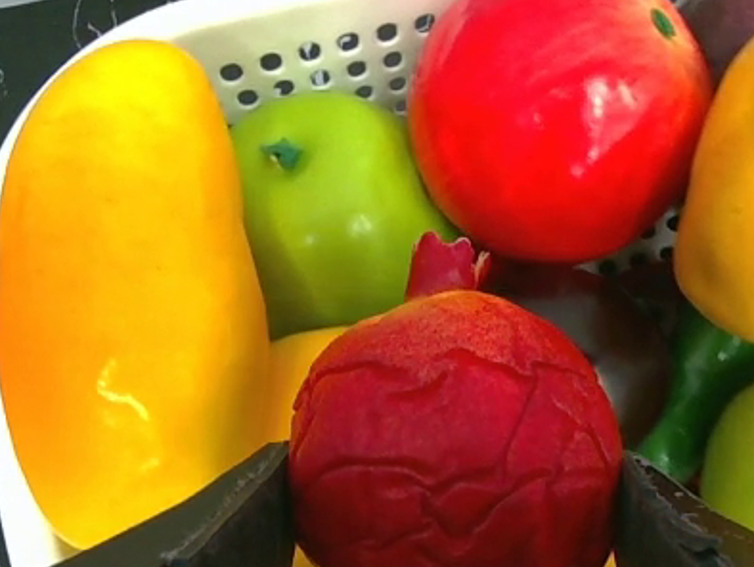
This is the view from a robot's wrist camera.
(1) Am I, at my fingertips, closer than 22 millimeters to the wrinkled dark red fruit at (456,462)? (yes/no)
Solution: no
